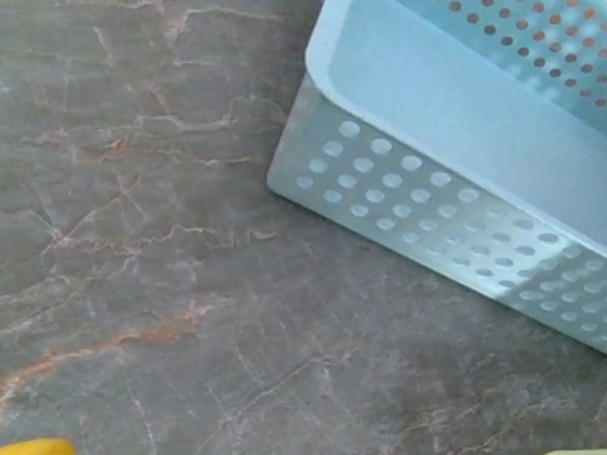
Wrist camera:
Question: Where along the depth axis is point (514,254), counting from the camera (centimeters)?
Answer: 28.1 cm from the camera.

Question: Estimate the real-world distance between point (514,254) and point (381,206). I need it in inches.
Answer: Around 2.7 in.

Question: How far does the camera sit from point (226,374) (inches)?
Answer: About 9.9 in.

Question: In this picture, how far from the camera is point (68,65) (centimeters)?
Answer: Close to 28.5 cm.

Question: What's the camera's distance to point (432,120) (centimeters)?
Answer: The camera is 37.1 cm from point (432,120).

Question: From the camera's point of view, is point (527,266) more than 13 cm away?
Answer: Yes

